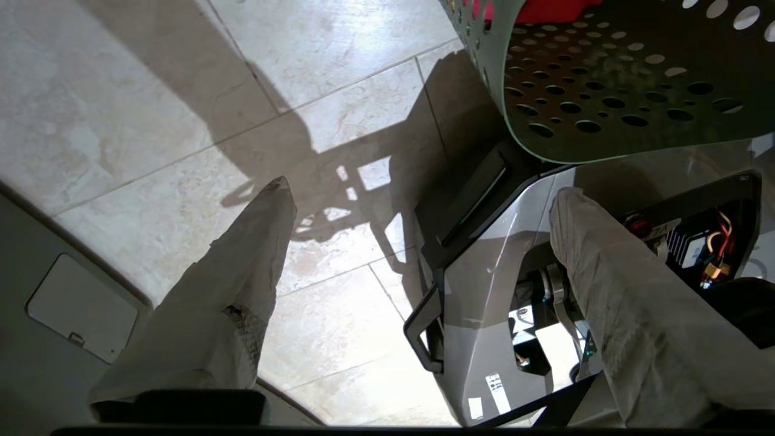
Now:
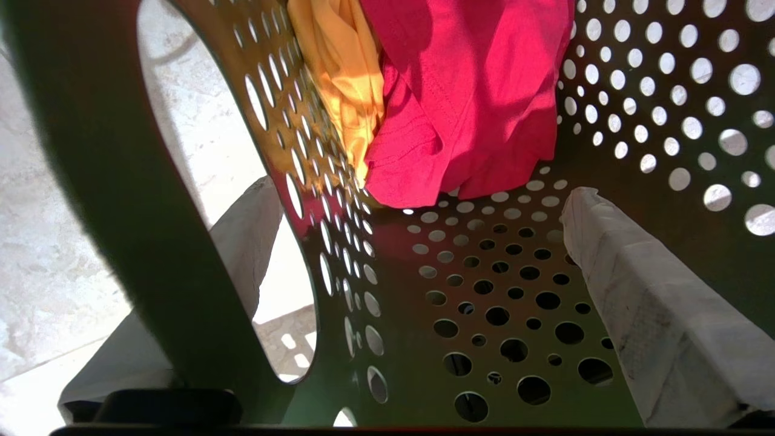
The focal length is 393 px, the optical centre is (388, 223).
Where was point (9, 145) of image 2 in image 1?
out of view
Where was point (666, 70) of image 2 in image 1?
out of view
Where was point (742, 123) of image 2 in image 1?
out of view
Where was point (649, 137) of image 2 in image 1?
out of view
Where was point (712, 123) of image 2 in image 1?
out of view
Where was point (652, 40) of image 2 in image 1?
out of view
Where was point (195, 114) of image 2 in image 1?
out of view
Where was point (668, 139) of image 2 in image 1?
out of view
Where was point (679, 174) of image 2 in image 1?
out of view
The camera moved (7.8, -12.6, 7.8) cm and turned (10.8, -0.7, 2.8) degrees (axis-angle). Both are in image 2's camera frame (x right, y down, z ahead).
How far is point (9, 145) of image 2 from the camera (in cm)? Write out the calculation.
Match in image 1: out of view, so can't triangulate
Depth by eye ~ 38.0 cm
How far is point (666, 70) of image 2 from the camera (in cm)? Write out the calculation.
Match in image 1: out of view, so can't triangulate
Depth by eye ~ 21.4 cm
